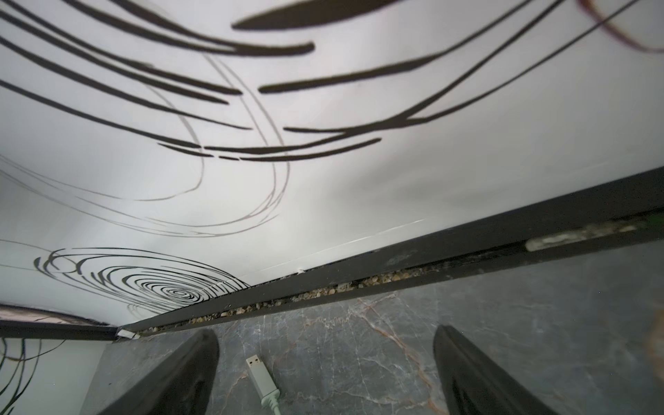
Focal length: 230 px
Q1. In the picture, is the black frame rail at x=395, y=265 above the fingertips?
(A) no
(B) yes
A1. (B)

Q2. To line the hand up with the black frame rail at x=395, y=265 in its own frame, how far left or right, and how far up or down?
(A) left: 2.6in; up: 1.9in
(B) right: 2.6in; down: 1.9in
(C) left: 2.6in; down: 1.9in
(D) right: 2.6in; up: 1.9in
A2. (B)

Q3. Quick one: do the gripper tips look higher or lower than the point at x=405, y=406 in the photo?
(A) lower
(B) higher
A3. (B)

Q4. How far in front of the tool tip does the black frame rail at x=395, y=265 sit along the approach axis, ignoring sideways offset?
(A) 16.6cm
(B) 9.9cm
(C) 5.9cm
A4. (B)

